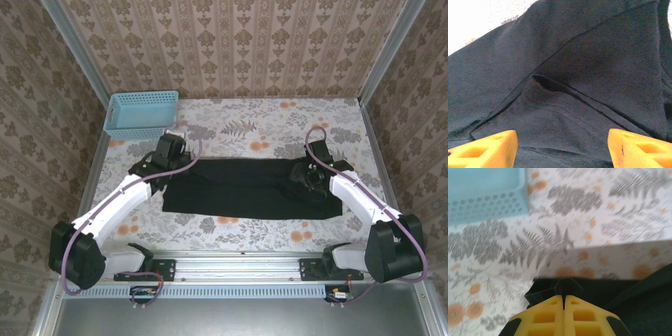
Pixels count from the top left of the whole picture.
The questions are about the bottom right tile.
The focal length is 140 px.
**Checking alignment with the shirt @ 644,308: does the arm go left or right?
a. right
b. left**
a. right

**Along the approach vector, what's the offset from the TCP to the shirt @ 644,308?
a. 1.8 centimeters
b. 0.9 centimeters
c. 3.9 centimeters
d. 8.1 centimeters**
d. 8.1 centimeters

